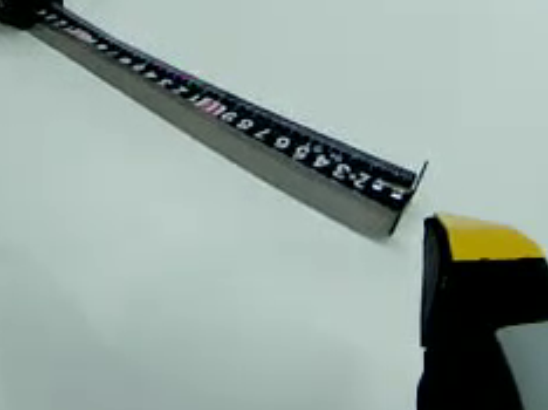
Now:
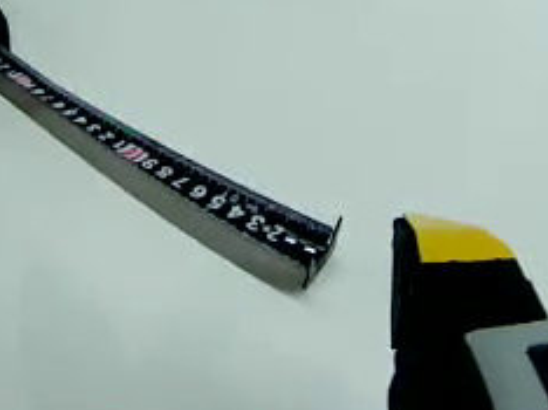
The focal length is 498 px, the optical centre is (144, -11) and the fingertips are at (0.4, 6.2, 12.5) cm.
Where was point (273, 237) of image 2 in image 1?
[360, 184]
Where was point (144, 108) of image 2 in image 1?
[209, 63]
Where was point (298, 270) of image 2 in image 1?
[387, 216]
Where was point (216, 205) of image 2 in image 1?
[301, 154]
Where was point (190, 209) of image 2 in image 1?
[273, 159]
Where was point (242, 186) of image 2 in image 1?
[326, 136]
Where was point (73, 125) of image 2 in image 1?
[143, 80]
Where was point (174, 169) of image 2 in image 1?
[254, 122]
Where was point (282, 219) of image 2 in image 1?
[366, 166]
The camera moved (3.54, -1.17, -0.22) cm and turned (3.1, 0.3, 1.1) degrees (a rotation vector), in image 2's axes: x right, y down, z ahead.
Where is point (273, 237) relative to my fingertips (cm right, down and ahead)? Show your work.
Match in image 1: (360, 184)
Lens distortion: too large to triangulate
Depth ≈ 17.3 cm
Right of the camera ≈ 5.0 cm
Down from the camera ≈ 9.7 cm
Offset = (right, down, depth) − fingertips = (5.0, 9.7, 17.3) − (0.4, 6.2, 12.5) = (4.6, 3.5, 4.8) cm
Between the fingers? no
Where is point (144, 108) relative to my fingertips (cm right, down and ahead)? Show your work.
Match in image 1: (209, 63)
Lens distortion: small
With the camera's turn undone = (209, 63) rotated by (-3.1, -0.3, -1.1) degrees = (209, 89)
Parallax in x = 209 − 144 = 65 px
Pixels from centre = 209 − 144 = 65 px
Depth = (focal length × move right − pixels from centre × move ahead) / parallax = (498 × 3.54 − 65 × (-0.22)) / 65 = (1762.92 − (-14.3)) / 65 = 1777.22 / 65 = 27.3 cm
Right of the camera ≈ 0.0 cm
Down from the camera ≈ 6.7 cm
Offset = (right, down, depth) − fingertips = (0.0, 6.7, 27.3) − (0.4, 6.2, 12.5) = (-0.4, 0.5, 14.8) cm
Between the fingers? no
